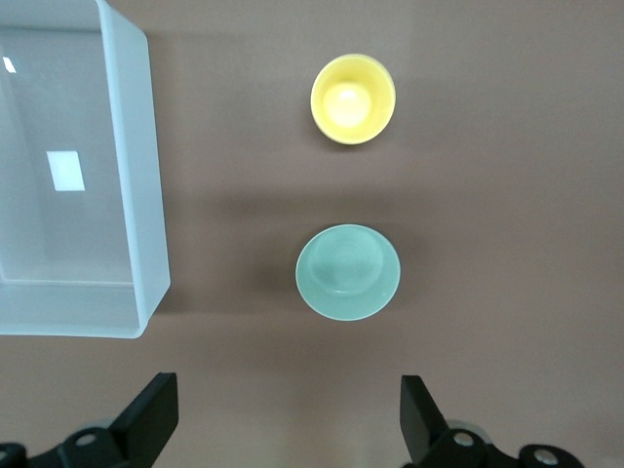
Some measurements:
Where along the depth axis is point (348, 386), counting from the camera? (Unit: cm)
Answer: roughly 53.6 centimeters
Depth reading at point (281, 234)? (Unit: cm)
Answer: roughly 46.5 centimeters
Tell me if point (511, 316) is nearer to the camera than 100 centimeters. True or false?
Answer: true
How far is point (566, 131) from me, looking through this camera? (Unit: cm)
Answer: roughly 42.4 centimeters
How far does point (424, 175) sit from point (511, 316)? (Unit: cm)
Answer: roughly 22.9 centimeters
